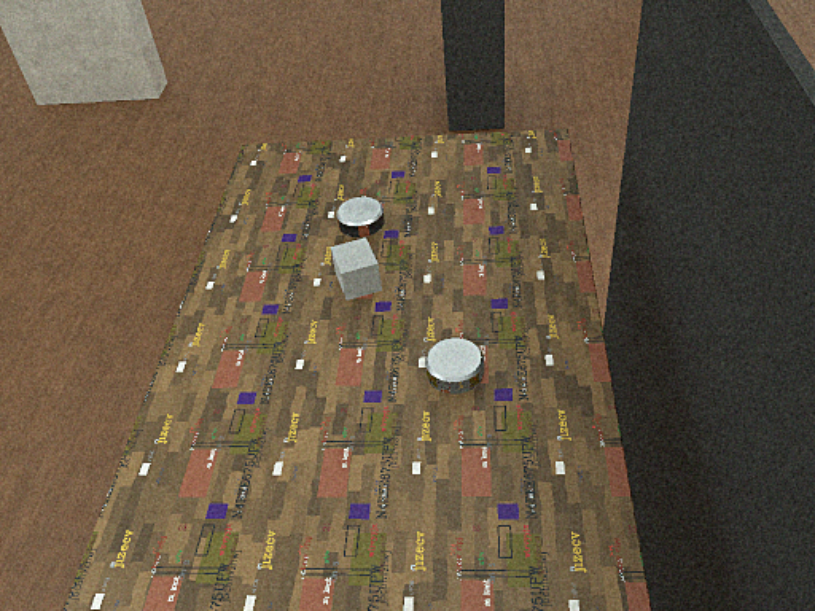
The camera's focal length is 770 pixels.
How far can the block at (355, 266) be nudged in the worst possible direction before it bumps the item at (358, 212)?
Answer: 7.2cm
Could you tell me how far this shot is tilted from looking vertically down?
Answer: 47 degrees
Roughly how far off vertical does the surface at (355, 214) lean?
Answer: 89 degrees
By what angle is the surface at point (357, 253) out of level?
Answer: 0 degrees
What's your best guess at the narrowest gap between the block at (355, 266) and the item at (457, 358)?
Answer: 18.0cm
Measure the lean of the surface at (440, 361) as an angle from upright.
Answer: 90 degrees
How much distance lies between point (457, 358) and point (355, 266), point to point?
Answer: 24.6cm
